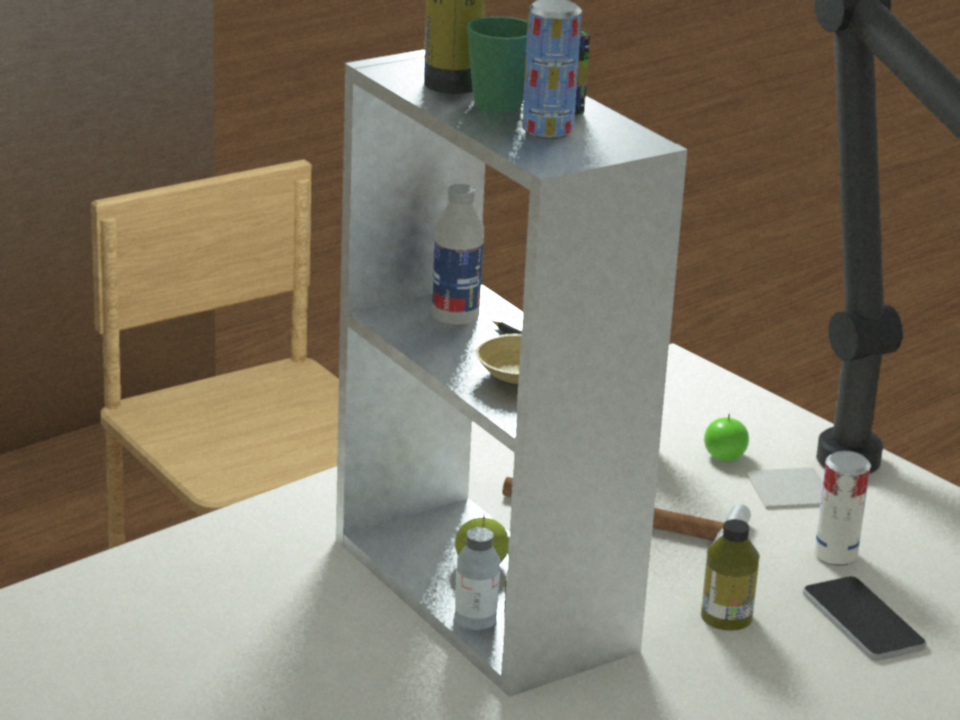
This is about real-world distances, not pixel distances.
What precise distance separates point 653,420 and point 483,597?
0.29 m

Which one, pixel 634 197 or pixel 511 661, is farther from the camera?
pixel 511 661

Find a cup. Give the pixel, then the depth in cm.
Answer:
[498, 62], 236.7 cm

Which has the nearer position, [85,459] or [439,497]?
[439,497]

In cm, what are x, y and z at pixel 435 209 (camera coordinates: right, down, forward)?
(-5.1, -17.4, 264.3)

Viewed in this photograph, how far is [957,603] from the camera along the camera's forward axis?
8.925 ft

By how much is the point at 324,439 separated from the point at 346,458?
127.0cm

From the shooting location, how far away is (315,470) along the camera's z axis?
3.88 meters

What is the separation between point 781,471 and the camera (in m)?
2.98

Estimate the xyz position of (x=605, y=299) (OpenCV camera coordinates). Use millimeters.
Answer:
(128, -62, 2347)

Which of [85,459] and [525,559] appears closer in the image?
[525,559]

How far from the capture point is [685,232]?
6.07 meters

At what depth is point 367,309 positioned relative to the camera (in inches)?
104.09

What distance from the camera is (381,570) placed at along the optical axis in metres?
2.70

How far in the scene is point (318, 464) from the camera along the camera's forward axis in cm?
390.4

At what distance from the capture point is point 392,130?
8.414ft

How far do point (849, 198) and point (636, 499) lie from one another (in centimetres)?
60.5

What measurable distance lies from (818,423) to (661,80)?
413.9cm
